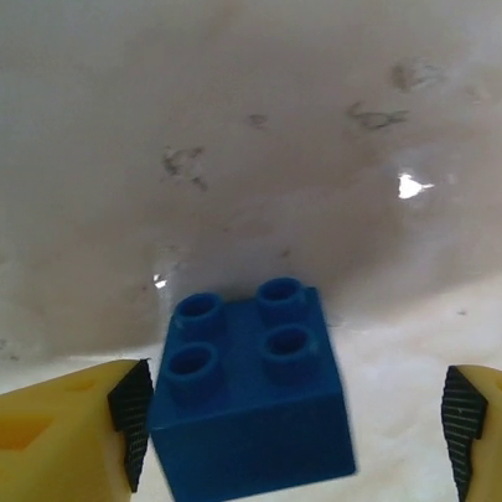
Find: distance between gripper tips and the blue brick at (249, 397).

2.2 cm.

